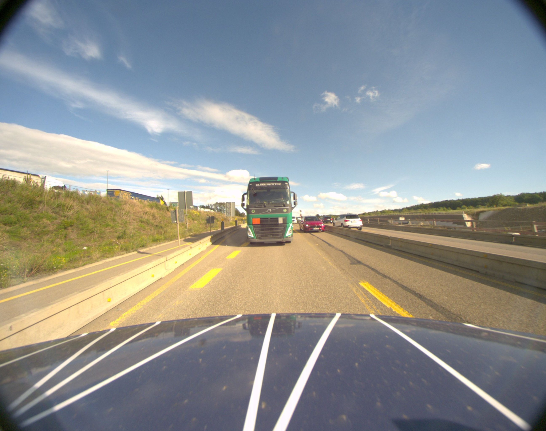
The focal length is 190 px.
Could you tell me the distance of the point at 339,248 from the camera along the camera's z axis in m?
9.30

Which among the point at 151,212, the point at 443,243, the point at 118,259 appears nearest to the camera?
the point at 118,259

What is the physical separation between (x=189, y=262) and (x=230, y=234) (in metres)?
11.9

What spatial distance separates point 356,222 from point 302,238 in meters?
5.05

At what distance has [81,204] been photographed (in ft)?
46.6

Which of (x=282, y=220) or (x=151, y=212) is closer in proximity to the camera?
(x=282, y=220)

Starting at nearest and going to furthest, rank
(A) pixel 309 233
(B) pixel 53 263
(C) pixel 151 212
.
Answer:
(B) pixel 53 263, (A) pixel 309 233, (C) pixel 151 212

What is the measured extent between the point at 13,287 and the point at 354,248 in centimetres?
1109

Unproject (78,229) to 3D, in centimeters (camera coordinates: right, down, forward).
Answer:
(-1150, 72, 1124)

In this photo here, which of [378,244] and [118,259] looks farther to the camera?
[378,244]

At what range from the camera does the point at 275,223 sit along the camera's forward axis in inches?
403

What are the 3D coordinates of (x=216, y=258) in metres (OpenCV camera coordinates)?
(-2.39, 1.69, 7.97)

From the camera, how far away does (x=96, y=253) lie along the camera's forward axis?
782cm

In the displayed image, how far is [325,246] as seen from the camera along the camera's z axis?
9.89 meters

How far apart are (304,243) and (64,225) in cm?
1326

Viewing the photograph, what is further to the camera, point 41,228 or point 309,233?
point 309,233

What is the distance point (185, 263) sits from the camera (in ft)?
22.2

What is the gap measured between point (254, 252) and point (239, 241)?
4.79 m

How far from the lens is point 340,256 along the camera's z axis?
7587 millimetres

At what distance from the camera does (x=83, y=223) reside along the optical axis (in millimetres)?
11793

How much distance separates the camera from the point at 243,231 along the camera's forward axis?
2257 cm

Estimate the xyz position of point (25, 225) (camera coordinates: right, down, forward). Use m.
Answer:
(-11.69, 0.38, 9.02)

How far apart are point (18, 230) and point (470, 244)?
21504mm
